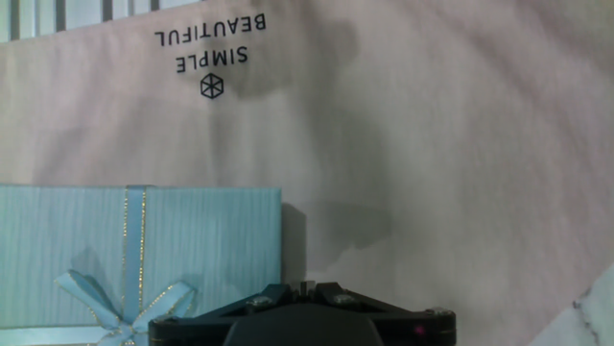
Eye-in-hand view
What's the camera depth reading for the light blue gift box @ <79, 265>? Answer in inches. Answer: roughly 9.2 inches
